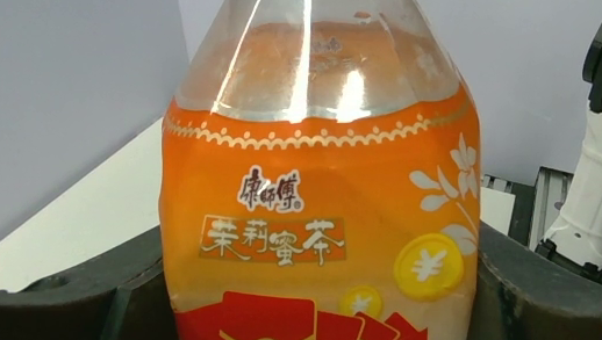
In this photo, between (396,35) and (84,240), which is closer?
(396,35)

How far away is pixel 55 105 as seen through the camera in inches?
32.30

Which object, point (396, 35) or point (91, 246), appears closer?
point (396, 35)

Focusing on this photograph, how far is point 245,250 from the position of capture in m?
0.081

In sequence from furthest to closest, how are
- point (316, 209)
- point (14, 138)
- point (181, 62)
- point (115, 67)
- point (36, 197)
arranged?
point (181, 62), point (115, 67), point (36, 197), point (14, 138), point (316, 209)

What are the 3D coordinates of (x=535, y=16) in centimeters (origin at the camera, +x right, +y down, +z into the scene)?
(35.6, -23.3, 71.6)

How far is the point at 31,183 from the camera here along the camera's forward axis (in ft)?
2.713

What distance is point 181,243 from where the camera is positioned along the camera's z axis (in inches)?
3.39

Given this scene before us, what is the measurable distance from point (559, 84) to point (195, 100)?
2.650 feet

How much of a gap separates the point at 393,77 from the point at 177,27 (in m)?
1.019

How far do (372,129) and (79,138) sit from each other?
89.1cm

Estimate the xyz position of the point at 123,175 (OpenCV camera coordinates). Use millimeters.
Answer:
(-303, 8, 906)

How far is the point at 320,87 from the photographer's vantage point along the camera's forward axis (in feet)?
0.275

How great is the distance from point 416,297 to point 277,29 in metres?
0.064

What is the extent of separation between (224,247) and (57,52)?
2.691ft

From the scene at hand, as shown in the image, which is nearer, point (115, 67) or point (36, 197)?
point (36, 197)

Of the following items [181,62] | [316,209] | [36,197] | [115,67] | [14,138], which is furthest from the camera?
[181,62]

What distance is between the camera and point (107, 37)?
876 mm

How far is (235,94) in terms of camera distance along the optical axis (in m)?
0.086

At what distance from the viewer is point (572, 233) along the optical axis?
513 mm

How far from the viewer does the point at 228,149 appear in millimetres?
84

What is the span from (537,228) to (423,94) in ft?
2.564

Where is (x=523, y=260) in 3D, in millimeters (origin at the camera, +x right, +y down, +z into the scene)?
(43, 18, 95)
